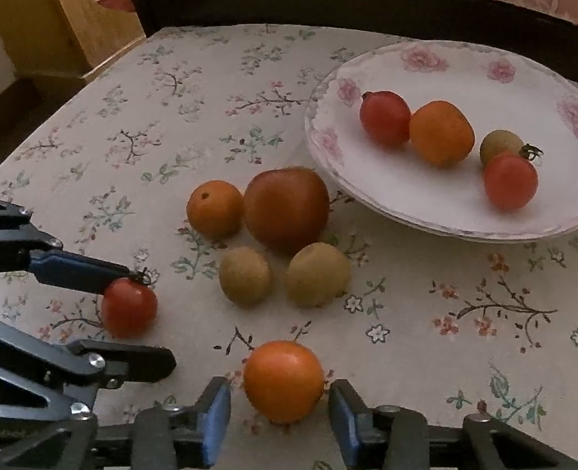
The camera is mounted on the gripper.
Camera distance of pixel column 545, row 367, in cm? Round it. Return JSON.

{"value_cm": 15}

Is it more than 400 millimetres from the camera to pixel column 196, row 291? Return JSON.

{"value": false}

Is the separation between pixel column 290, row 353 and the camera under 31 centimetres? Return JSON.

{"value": true}

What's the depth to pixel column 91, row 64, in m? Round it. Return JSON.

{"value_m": 0.78}

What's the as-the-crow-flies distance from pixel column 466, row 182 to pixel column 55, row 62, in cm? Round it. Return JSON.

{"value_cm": 98}

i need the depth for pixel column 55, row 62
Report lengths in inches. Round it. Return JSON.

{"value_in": 33}

